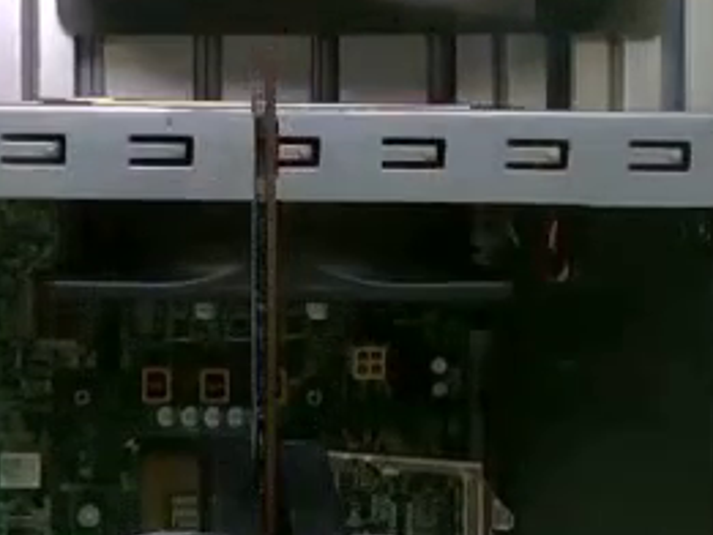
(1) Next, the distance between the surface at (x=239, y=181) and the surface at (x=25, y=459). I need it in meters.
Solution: That's roughly 0.194 meters.
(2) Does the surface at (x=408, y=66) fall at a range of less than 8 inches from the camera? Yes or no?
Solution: No.
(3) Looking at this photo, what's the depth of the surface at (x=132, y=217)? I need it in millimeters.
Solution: It's roughly 204 millimeters from the lens.
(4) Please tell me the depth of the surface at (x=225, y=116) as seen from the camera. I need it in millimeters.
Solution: Estimated at 185 millimeters.
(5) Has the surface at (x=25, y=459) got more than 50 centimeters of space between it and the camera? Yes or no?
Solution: No.
